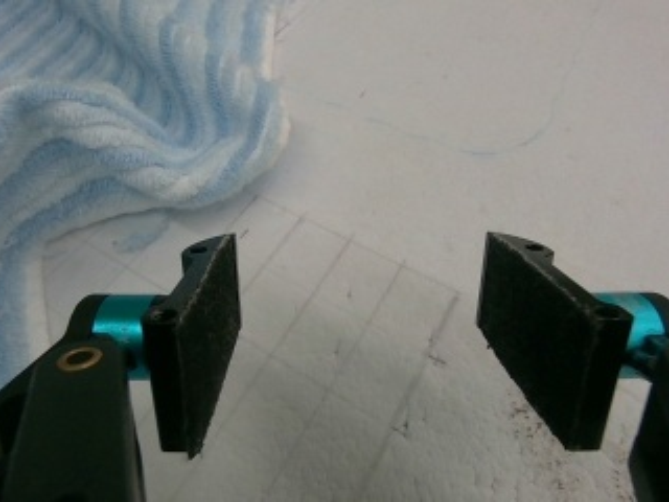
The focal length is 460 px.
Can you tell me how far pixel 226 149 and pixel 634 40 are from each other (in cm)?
20.7

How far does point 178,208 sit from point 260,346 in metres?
0.062

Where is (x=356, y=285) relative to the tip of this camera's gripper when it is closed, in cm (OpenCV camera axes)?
(0.3, 0.5, 3.5)

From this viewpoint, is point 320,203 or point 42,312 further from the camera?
point 320,203

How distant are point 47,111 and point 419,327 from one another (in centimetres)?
14.7

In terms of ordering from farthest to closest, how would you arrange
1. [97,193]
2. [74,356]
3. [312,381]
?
[97,193], [312,381], [74,356]

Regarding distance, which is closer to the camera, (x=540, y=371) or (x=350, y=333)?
(x=540, y=371)

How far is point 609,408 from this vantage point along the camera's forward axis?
0.240ft

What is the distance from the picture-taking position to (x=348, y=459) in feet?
0.389

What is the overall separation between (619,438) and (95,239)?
170mm

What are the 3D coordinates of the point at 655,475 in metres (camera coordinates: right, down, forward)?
(0.045, 0.032, 0.066)

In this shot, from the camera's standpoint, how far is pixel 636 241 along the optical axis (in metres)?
0.161

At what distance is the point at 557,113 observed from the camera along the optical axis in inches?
7.78

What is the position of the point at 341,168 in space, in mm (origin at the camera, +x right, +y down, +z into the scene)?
(3, -32, 176)

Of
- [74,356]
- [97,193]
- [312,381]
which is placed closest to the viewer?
[74,356]

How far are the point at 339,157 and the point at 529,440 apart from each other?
11.5 centimetres

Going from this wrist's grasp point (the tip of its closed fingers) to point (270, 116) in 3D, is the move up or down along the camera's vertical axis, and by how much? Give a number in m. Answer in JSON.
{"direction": "up", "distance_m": 0.061}

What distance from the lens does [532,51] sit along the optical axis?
0.731 feet

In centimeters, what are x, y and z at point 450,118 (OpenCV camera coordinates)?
(4.9, -5.6, 19.4)

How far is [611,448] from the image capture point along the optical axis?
0.403 ft

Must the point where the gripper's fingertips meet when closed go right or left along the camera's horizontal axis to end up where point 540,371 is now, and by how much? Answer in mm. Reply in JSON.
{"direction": "right", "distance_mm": 33}

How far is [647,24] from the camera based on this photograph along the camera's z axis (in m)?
0.239

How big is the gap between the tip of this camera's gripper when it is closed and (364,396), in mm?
38

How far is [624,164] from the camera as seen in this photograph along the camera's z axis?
0.597 feet

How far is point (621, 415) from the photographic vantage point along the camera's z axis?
128 millimetres

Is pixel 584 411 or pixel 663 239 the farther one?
pixel 663 239

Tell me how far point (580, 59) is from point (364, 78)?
104 mm
